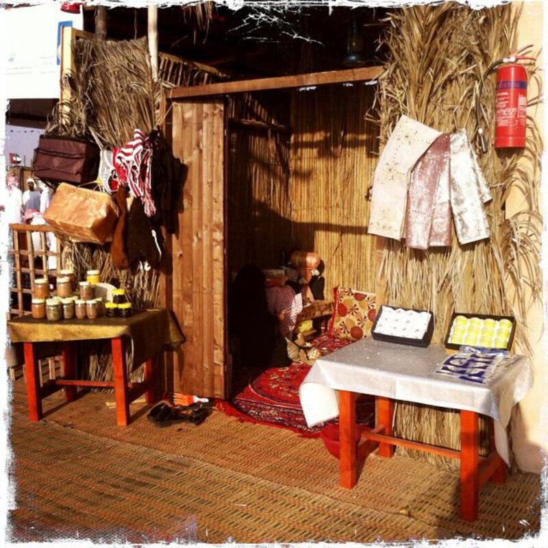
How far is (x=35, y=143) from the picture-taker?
985cm

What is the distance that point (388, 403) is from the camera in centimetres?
401

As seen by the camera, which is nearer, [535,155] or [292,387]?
[535,155]

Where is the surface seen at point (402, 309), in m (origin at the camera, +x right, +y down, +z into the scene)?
(0.82, 0.23, 3.95)

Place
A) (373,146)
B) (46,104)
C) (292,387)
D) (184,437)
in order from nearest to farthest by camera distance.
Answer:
(184,437), (292,387), (373,146), (46,104)

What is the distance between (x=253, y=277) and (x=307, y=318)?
0.99 m

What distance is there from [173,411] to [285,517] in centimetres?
173

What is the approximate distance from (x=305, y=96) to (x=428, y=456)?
498 cm

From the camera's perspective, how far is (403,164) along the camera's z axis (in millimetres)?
3838

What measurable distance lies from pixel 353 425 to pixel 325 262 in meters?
4.19

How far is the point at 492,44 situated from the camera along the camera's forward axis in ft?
11.7

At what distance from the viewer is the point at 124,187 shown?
509 centimetres

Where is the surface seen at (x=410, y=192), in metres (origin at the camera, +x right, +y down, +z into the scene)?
(0.86, -0.51, 3.87)

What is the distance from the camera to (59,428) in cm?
471

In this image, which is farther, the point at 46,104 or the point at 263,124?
the point at 46,104

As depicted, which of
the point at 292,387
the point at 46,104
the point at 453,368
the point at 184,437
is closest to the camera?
the point at 453,368

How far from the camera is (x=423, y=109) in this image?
380 centimetres

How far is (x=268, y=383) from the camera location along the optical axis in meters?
5.71

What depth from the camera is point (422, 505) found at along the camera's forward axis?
3412mm

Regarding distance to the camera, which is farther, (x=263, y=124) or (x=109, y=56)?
(x=263, y=124)

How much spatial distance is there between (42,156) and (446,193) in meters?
3.40

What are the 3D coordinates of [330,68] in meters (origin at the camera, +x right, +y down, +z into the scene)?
(0.68, -2.45, 7.38)

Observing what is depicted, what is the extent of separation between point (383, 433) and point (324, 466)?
444 mm
